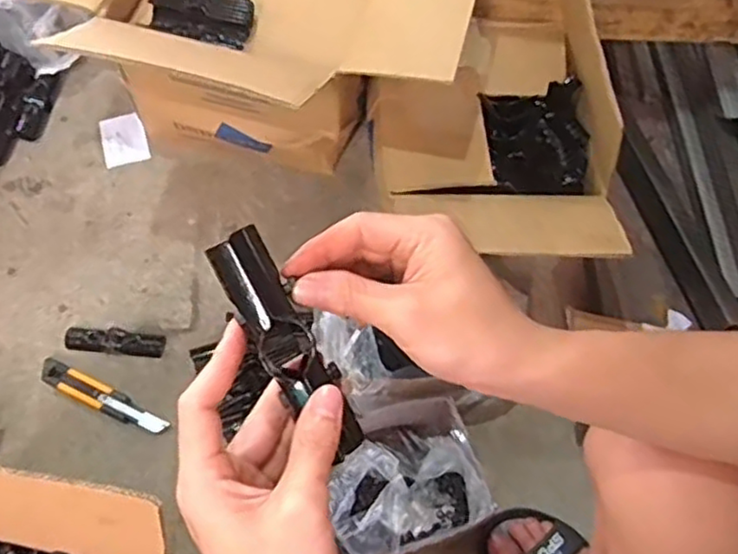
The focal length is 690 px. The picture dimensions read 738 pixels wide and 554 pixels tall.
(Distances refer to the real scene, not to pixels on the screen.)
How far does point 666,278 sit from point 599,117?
0.262 metres

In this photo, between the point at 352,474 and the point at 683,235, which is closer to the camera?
the point at 352,474

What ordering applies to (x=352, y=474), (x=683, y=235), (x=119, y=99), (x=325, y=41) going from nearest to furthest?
1. (x=352, y=474)
2. (x=325, y=41)
3. (x=683, y=235)
4. (x=119, y=99)

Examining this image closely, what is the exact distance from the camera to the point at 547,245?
774 millimetres

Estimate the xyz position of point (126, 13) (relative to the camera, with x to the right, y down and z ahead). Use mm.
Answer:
(-307, -334, 871)

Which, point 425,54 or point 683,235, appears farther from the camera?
point 683,235

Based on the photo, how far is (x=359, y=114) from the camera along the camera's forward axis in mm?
1004

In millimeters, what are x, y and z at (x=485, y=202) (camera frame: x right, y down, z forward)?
(141, -90, 833)

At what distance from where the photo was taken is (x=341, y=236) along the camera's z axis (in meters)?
0.367

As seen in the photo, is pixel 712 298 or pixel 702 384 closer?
pixel 702 384

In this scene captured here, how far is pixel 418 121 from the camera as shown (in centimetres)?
93.9

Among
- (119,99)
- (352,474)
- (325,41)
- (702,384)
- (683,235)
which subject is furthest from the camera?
(119,99)

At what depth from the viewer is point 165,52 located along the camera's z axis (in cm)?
75.8

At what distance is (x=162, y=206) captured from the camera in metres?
1.026

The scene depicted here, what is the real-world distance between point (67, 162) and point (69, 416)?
0.412m

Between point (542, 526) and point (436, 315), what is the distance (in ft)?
1.773

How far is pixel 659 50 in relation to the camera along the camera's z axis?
1091 mm

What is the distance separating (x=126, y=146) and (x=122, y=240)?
0.543 feet

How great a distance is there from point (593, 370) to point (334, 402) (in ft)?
0.449

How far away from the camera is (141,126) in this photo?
1080 mm

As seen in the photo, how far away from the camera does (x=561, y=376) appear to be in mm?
355

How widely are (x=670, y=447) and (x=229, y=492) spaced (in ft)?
0.842

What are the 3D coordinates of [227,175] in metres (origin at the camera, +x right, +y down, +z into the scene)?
(-0.218, -0.156, 1.055)
